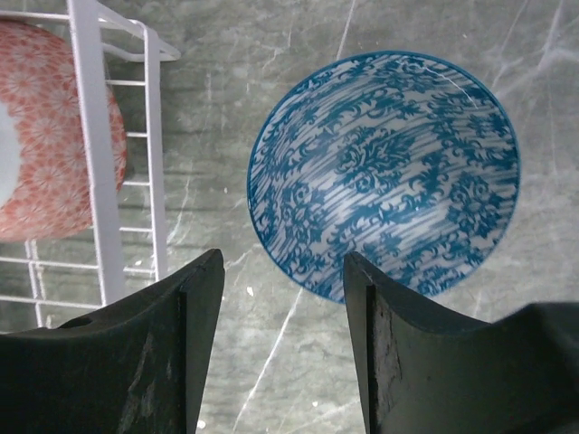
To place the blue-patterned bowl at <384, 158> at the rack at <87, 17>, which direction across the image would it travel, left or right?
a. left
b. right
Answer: a
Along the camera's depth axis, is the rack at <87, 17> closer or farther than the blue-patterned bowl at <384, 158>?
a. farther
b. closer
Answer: b
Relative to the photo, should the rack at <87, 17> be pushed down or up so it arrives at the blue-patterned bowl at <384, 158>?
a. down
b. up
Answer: a
